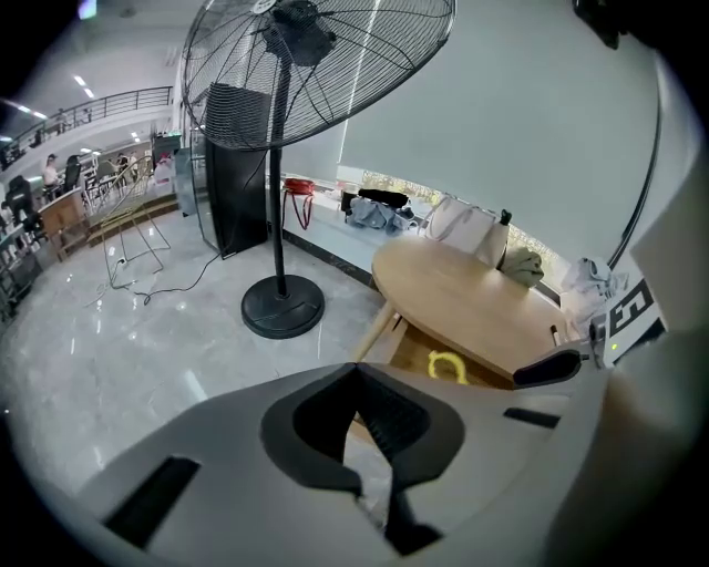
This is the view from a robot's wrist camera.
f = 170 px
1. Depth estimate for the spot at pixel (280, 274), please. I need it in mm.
688
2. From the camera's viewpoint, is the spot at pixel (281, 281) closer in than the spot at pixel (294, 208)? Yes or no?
yes
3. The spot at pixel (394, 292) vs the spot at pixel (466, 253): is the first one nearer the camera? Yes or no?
yes
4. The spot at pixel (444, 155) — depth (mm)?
647
